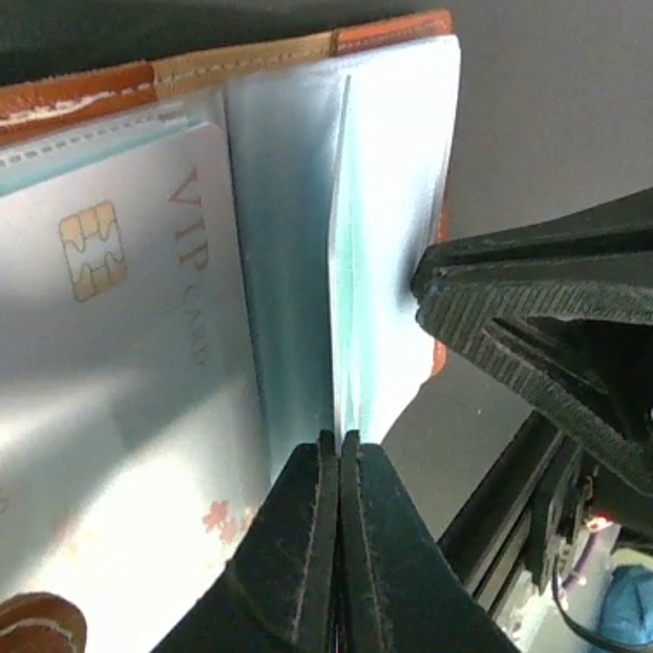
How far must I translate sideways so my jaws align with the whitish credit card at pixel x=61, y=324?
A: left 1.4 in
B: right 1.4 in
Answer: A
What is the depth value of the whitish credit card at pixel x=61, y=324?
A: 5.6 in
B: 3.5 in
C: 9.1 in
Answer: B
